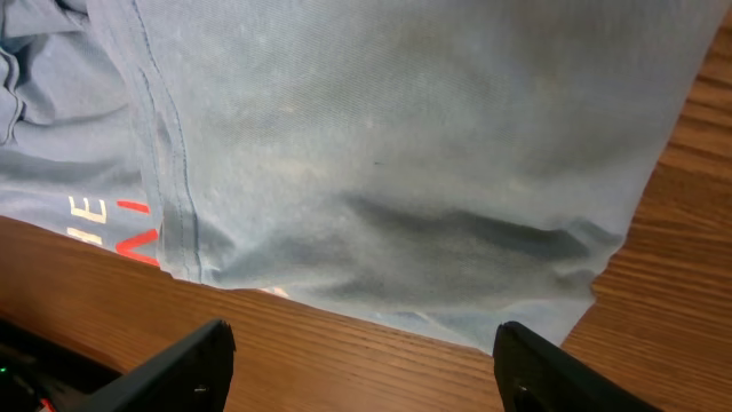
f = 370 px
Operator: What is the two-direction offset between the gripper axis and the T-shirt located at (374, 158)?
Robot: Right: 0.5 centimeters, up: 2.3 centimeters.
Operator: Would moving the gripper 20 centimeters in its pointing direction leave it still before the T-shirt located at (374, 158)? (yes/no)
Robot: No.
